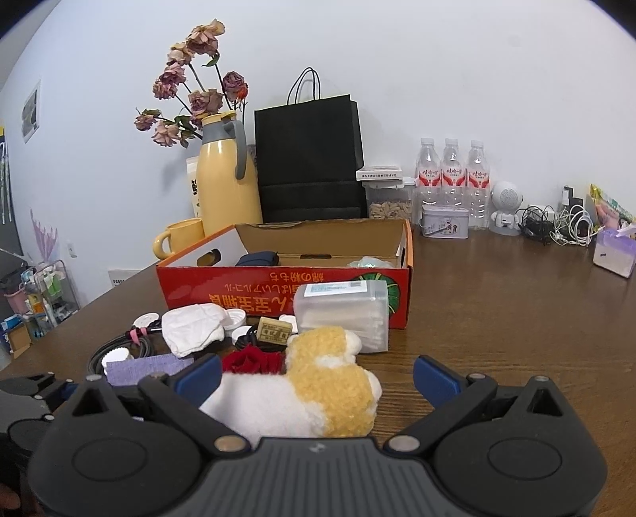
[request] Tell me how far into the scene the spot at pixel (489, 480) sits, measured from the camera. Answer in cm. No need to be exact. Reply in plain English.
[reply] The spot at pixel (489, 480) has a depth from the camera of 4 cm.
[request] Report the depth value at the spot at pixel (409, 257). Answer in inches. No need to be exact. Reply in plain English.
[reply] The estimated depth of the spot at pixel (409, 257) from the camera is 12 in.
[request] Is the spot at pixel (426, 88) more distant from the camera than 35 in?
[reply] No
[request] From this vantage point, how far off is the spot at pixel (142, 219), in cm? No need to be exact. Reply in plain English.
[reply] The spot at pixel (142, 219) appears at a camera distance of 100 cm.
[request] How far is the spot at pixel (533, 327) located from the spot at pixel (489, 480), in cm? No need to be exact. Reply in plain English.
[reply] In the real scene, the spot at pixel (533, 327) and the spot at pixel (489, 480) are separated by 32 cm, point to point.
